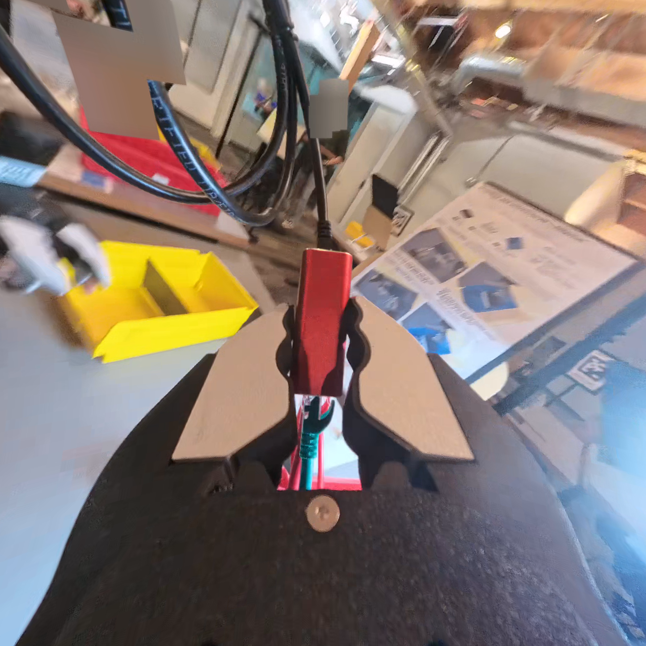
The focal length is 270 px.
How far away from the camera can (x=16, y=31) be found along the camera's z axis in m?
0.941

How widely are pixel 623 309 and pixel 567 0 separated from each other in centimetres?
307.8

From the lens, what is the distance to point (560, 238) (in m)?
0.435

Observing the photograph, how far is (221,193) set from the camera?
0.343ft

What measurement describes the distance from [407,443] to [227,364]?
5.9cm

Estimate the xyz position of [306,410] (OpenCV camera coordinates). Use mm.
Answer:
(-7, 39, 121)

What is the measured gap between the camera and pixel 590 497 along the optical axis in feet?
3.721

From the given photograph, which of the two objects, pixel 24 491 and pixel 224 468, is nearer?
pixel 224 468

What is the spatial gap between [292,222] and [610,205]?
4602mm

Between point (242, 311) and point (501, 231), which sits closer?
point (501, 231)

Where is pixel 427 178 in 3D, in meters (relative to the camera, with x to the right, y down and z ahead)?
(1.897, -2.638, 4.936)

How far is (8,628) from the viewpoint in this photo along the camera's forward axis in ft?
0.757

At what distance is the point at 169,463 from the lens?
61 mm

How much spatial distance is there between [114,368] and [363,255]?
1.962 metres

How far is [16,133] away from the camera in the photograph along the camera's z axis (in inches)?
10.28

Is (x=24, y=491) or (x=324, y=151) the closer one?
(x=24, y=491)

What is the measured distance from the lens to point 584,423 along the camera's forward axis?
6.285ft

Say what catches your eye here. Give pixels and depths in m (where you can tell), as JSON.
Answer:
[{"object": "black cable", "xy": [320, 181]}, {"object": "teal ethernet cord", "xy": [307, 451]}, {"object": "red switch", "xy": [322, 325], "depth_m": 0.120}]
